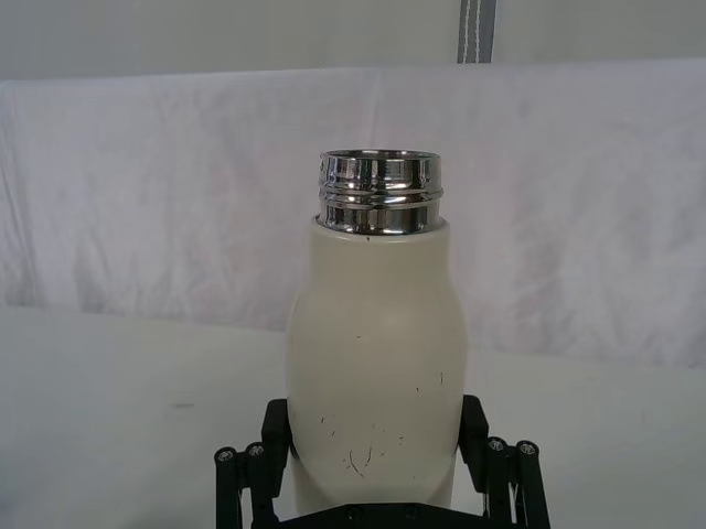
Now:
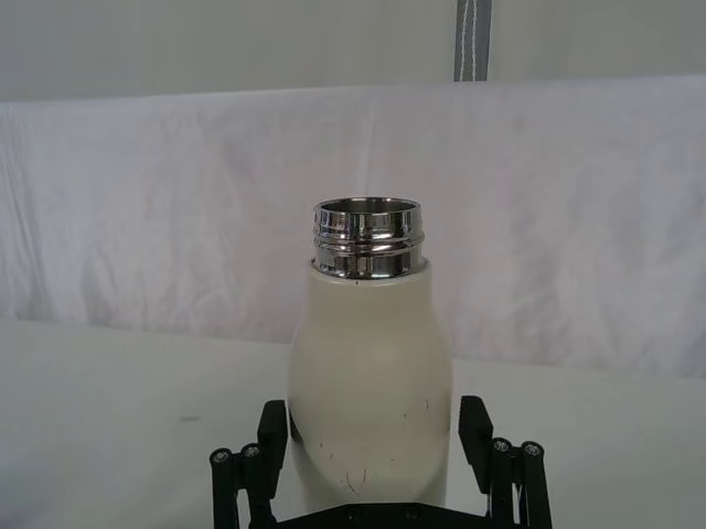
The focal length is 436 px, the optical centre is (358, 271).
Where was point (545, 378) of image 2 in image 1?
[548, 368]
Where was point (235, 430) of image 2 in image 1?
[230, 421]
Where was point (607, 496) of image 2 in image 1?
[614, 488]
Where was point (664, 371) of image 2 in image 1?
[667, 363]
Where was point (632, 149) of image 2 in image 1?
[641, 135]
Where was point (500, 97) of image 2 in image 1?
[506, 80]
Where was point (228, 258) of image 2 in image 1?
[225, 244]
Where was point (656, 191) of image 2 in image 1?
[665, 178]
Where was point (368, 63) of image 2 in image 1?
[370, 47]
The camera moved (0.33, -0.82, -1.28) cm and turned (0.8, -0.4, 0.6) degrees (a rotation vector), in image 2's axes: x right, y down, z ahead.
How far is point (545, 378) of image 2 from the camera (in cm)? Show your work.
Same point in image 1: (548, 368)
Lens distortion: small
Corrected for the turn = (548, 368) rotated by (-0.8, 0.4, -0.6) degrees = (553, 373)
Parallax in x = 553 - 545 = 8 px, too small to triangulate
Depth ≈ 46.0 cm
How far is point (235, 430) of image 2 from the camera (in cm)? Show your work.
Same point in image 1: (230, 421)
Lens distortion: small
Corrected for the turn = (230, 421) rotated by (-0.8, 0.4, -0.6) degrees = (234, 429)
Parallax in x = 234 - 235 = -1 px, too small to triangulate
Depth ≈ 38.9 cm
